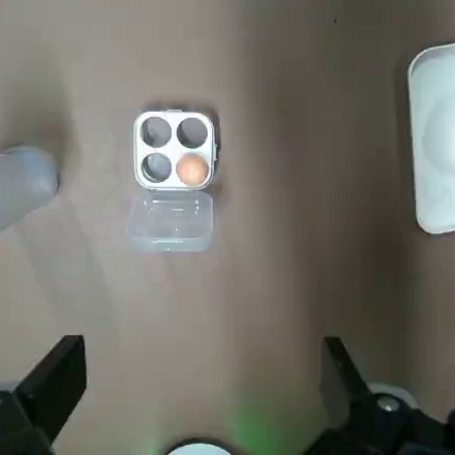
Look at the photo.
Question: Does the width of the egg box seen at (169, 137) exceed 220 mm? Return a boolean.
Answer: False

Question: What would you say the width of the four-cell egg carton seen at (171, 219) is? No need to be exact.
Answer: 98 mm

Question: Tell me the distance from the viewpoint to the egg box seen at (169, 137). No need to be exact.
Answer: 535 mm

